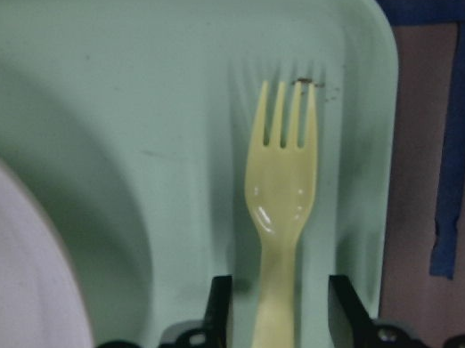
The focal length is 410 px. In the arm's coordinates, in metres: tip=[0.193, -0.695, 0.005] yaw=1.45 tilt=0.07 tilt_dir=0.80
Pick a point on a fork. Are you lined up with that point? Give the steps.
Fork: pixel (281, 167)
Going straight down, the gripper lands at: (280, 302)
Offset right in the picture ≈ 0.001 m
Offset up in the picture ≈ 0.053 m
Picture right, in the arm's axes = (cos(yaw), sin(yaw)) = (cos(1.45), sin(1.45)) = (0.121, 0.993)
Picture up, in the arm's axes = (-sin(yaw), cos(yaw)) = (-0.993, 0.121)
Move = offset right × picture right + offset up × picture up = 0.001 × (0.121, 0.993) + 0.053 × (-0.993, 0.121) = (-0.053, 0.007) m
Goal = tip + move = (0.193, -0.695) + (-0.053, 0.007) = (0.140, -0.688) m
Length of the move = √((-0.053)² + 0.007²) = 0.053 m
Lined up (within 0.02 m)? 0.053 ≥ 0.02, so no
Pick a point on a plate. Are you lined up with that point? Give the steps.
Plate: pixel (25, 317)
Going straight down, the gripper lands at: (280, 302)
Offset right in the picture ≈ -0.097 m
Offset up in the picture ≈ -0.002 m
Picture right, in the arm's axes = (cos(yaw), sin(yaw)) = (cos(1.45), sin(1.45)) = (0.121, 0.993)
Picture up, in the arm's axes = (-sin(yaw), cos(yaw)) = (-0.993, 0.121)
Move = offset right × picture right + offset up × picture up = -0.097 × (0.121, 0.993) + (-0.002) × (-0.993, 0.121) = (-0.010, -0.097) m
Goal = tip + move = (0.193, -0.695) + (-0.010, -0.097) = (0.183, -0.792) m
Length of the move = √((-0.010)² + (-0.097)²) = 0.098 m
Lined up (within 0.02 m)? 0.098 ≥ 0.02, so no
